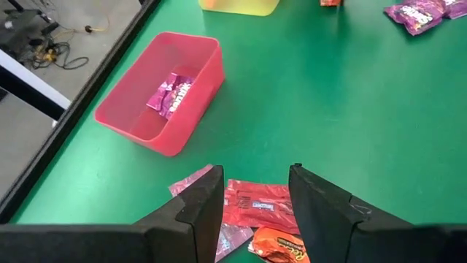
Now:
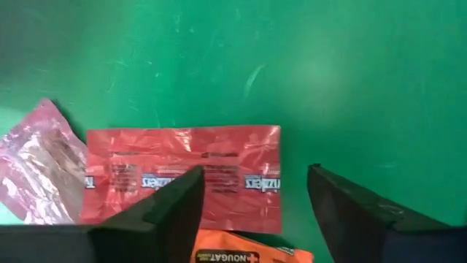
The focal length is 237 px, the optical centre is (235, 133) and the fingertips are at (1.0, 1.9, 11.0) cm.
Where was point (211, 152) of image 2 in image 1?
[285, 196]
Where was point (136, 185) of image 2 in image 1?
[249, 206]
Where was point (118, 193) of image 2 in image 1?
[239, 208]
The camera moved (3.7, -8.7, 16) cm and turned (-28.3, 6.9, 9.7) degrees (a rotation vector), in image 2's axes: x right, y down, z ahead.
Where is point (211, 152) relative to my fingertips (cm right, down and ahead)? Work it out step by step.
Same point in image 1: (285, 196)
Lens distortion: small
Without the rotation = (285, 196) rotated by (28.3, -6.9, -9.7) degrees = (255, 70)
Disparity in y = 70 - 152 = -82 px
Pixels from centre = 70 - 133 = -63 px
Depth = (focal length × move down - pixels from centre × move ahead) / disparity = (237 × (-8.7) - (-63) × 16) / (-82) = (-2061.9 - (-1008)) / (-82) = -1053.9 / (-82) = 12.9 cm
Right of the camera = (x - centre x) × depth / focal length = (211 - 235) × 12.9 / 237 = -1.3 cm
Down from the camera = (y - centre y) × depth / focal length = (152 - 133) × 12.9 / 237 = 1.0 cm
Offset = (right, down, depth) - fingertips = (-1.3, 1.0, 12.9) - (1.0, 1.9, 11.0) = (-2.3, -0.9, 1.9) cm
If I closed now, would that point be between the fingertips? no
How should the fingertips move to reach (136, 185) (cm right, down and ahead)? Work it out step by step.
Same point in image 1: (249, 206)
Lens distortion: small
Without the rotation = (249, 206) rotated by (28.3, -6.9, -9.7) degrees = (222, 86)
Disparity in y = 86 - 185 = -99 px
Pixels from centre = 86 - 133 = -47 px
Depth = (focal length × move down - pixels from centre × move ahead) / disparity = (237 × (-8.7) - (-47) × 16) / (-99) = (-2061.9 - (-752)) / (-99) = -1309.9 / (-99) = 13.2 cm
Right of the camera = (x - centre x) × depth / focal length = (136 - 235) × 13.2 / 237 = -5.5 cm
Down from the camera = (y - centre y) × depth / focal length = (185 - 133) × 13.2 / 237 = 2.9 cm
Offset = (right, down, depth) - fingertips = (-5.5, 2.9, 13.2) - (1.0, 1.9, 11.0) = (-6.5, 1.0, 2.2) cm
If I closed now, would that point be between the fingertips? no
